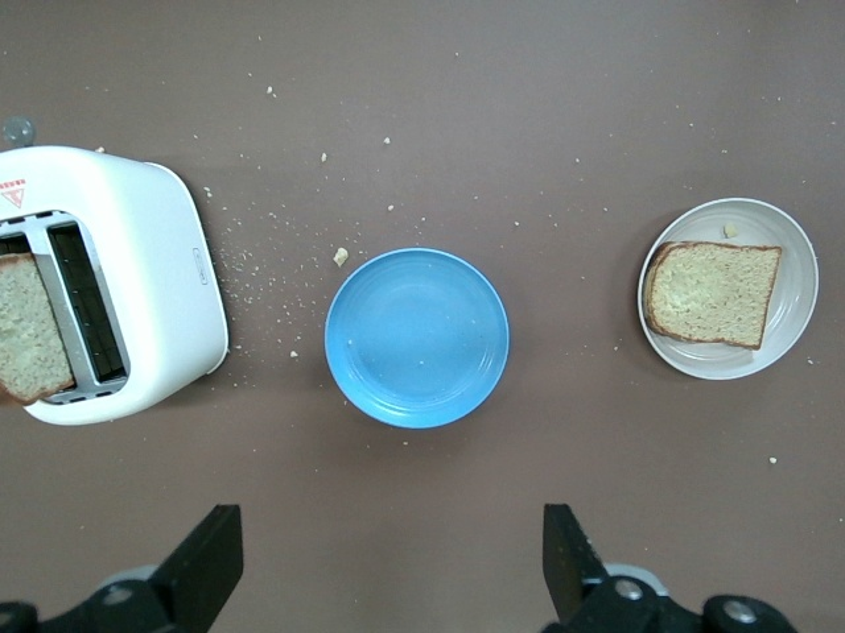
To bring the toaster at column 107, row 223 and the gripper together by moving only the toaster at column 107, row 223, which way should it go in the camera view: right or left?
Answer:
right
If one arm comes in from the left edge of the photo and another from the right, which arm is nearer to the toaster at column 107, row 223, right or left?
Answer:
left
